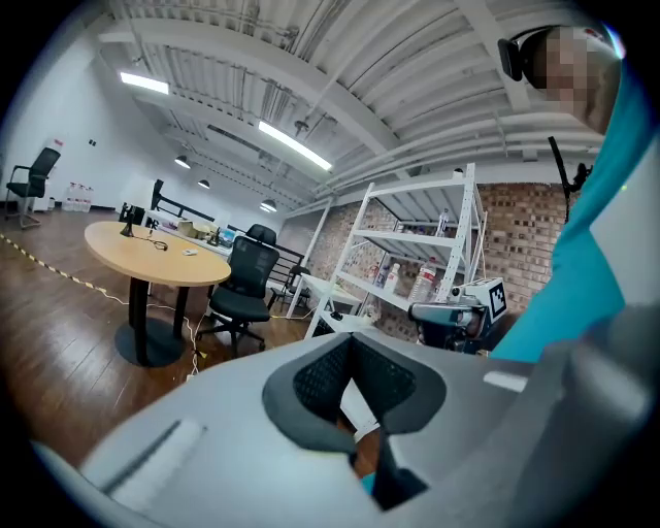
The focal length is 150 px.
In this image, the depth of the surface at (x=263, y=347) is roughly 1.3 meters.
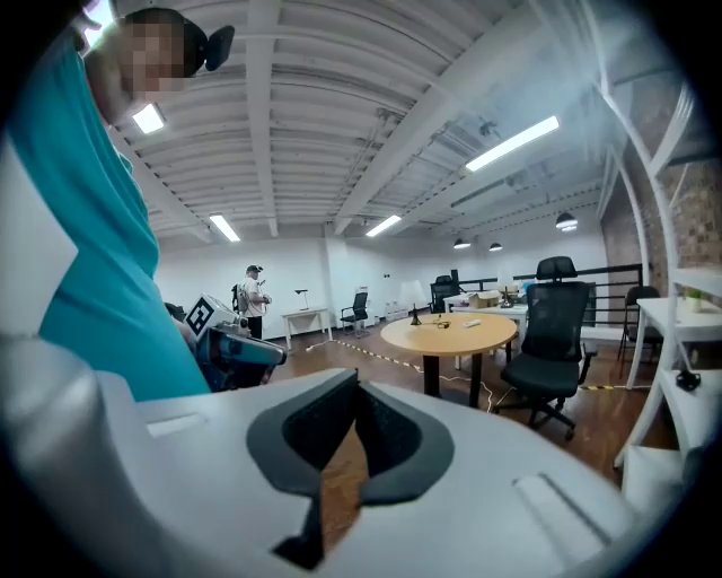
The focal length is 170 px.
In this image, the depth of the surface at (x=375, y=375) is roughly 1.9 meters.
